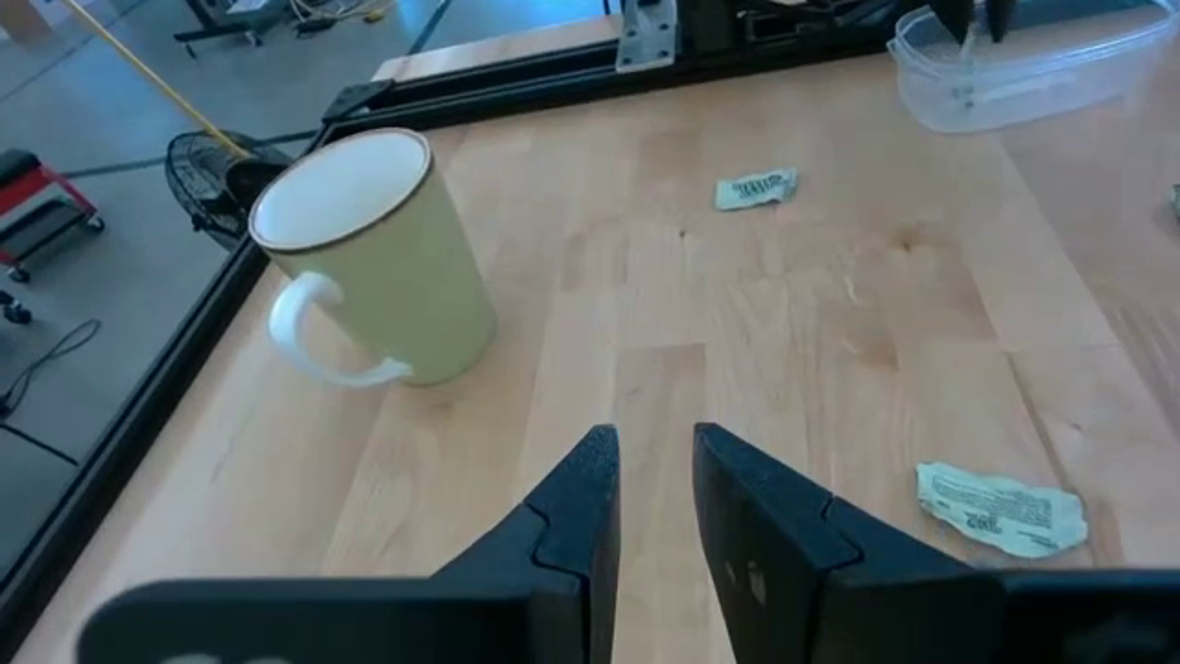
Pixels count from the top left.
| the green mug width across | 0.097 meters. |
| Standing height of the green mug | 0.117 meters. |
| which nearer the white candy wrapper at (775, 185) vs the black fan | The white candy wrapper. |
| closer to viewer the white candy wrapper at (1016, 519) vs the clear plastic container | The white candy wrapper. |
